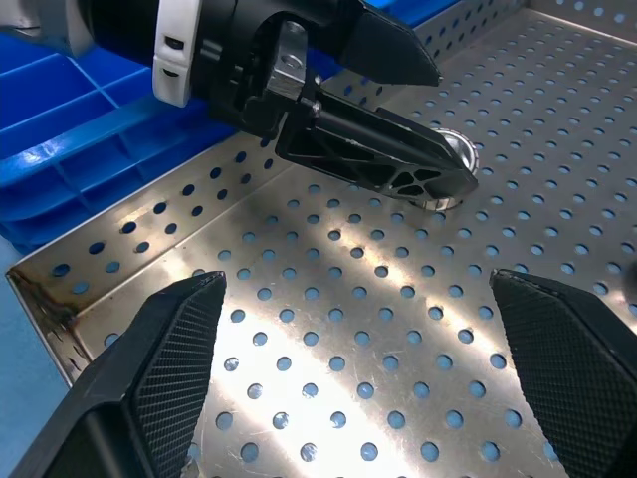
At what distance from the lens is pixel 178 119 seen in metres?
0.181

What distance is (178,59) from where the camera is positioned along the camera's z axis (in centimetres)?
12.2

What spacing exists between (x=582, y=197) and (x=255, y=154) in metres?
0.182

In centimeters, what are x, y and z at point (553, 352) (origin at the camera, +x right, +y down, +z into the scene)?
(4.8, 2.2, 7.6)

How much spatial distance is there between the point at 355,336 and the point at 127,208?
112 millimetres

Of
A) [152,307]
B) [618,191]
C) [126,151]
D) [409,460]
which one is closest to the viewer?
[152,307]

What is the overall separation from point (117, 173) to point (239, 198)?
2.43 inches

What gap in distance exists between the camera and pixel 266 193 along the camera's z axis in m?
0.218

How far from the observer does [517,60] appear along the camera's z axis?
29.5 cm

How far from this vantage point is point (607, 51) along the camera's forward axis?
0.299 metres

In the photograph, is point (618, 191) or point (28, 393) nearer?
point (28, 393)

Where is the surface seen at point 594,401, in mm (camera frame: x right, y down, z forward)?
(48, 27, 64)

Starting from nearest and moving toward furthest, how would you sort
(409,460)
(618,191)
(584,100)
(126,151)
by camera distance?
(409,460), (126,151), (618,191), (584,100)

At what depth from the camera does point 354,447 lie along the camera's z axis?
145 millimetres

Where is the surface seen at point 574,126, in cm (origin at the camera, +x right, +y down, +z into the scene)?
(17.1, -7.2, 24.8)

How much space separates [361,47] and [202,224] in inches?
4.51

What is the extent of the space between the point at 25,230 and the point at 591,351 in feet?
0.647

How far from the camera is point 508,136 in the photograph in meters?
0.244

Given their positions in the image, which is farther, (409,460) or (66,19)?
(409,460)

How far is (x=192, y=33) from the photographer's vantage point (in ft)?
0.384

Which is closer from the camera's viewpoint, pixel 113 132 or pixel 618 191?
pixel 113 132

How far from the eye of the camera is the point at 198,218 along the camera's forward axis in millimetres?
201

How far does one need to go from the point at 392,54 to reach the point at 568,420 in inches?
5.87
